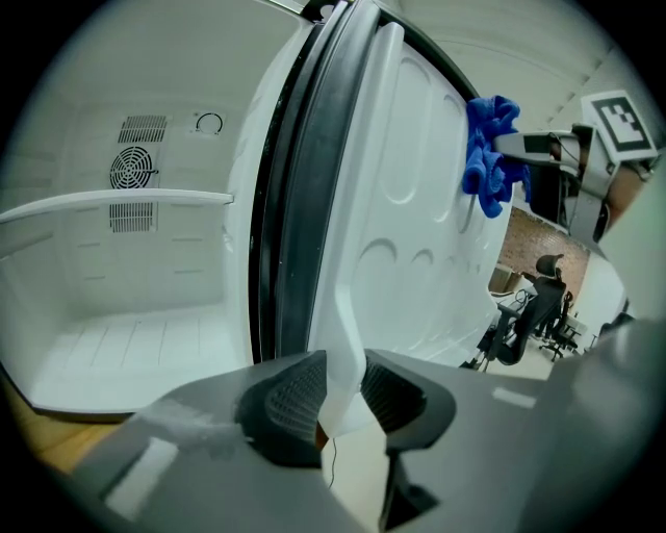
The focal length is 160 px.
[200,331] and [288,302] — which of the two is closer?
[288,302]

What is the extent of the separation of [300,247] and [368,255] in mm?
58

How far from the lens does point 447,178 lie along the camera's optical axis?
0.424 feet

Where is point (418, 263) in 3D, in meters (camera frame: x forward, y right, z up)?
(0.151, 0.082, 0.008)

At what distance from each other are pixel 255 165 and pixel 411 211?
13.7cm

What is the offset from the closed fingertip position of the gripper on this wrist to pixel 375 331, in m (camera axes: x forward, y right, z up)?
(0.051, 0.031, -0.012)

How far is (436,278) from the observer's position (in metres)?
0.176

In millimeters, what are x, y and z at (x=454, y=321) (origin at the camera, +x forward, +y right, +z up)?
(247, 214, -93)

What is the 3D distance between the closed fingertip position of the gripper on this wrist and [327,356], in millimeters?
20

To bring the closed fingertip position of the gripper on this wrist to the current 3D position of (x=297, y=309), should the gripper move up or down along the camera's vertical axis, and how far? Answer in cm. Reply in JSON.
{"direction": "up", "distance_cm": 2.8}

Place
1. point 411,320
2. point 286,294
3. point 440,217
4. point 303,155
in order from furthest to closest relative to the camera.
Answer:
point 411,320 > point 440,217 > point 286,294 > point 303,155

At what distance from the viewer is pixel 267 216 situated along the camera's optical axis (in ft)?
0.269

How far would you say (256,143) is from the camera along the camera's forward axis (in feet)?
0.308

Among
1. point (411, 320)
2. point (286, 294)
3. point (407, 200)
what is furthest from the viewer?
point (411, 320)

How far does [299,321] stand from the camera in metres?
0.104

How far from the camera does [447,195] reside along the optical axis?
0.137m

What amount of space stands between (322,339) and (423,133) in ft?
0.625

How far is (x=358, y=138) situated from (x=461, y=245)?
0.195m

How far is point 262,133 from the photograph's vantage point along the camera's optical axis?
86 millimetres

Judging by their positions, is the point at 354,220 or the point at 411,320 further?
the point at 411,320

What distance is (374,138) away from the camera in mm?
69

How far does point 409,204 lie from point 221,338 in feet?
1.020

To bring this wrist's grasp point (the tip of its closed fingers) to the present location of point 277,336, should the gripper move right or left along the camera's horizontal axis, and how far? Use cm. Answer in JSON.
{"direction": "left", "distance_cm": 5.2}

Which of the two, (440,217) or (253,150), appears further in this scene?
(440,217)

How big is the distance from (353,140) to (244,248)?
10.7 centimetres

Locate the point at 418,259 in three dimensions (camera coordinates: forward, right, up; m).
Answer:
(0.149, 0.081, 0.012)

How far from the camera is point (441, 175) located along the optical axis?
4.89 inches
